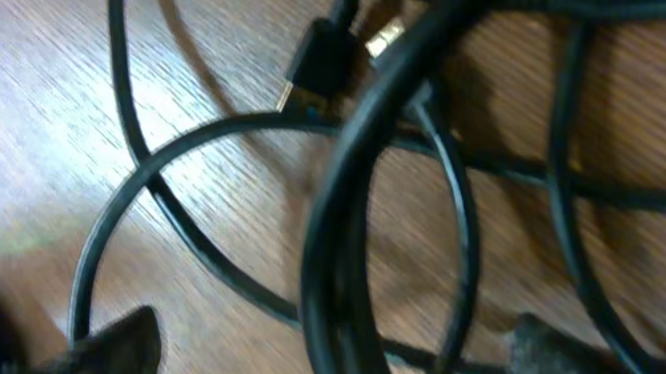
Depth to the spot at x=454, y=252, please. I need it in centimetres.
12.4 cm
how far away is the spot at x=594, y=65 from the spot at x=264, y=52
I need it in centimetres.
10.0 cm
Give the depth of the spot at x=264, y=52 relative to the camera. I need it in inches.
5.8 in
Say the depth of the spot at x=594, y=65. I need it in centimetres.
10.6 cm
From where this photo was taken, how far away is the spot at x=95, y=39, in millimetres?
186 mm
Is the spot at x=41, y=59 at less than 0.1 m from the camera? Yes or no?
no
